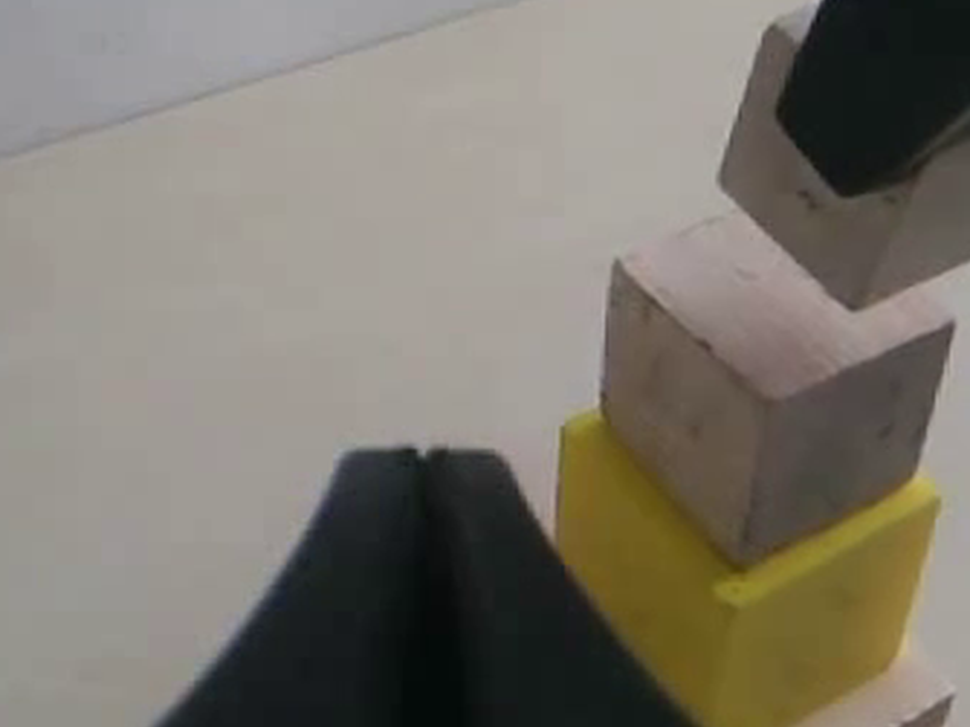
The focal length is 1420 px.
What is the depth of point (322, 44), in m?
0.732
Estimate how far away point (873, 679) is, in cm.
34.6
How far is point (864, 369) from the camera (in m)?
0.280
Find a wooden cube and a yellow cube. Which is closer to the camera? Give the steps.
Wooden cube: pixel (768, 401), depth ≈ 27.2 cm
Yellow cube: pixel (762, 644), depth ≈ 30.8 cm
Compare the depths: 27.2 < 30.8
Closer to the camera: wooden cube
